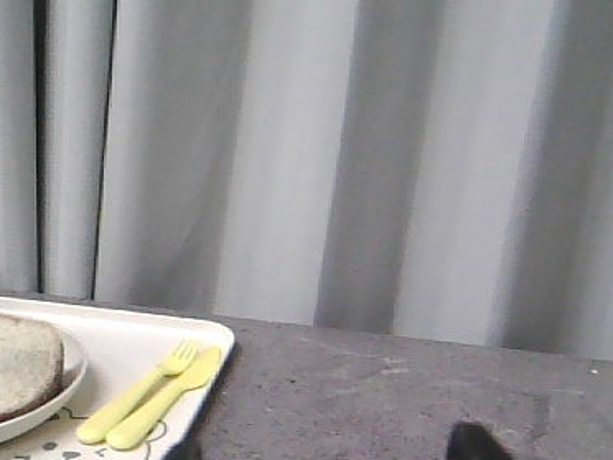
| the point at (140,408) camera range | 0.590 m |
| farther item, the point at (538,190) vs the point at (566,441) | the point at (538,190) |
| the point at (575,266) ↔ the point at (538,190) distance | 0.093 m |
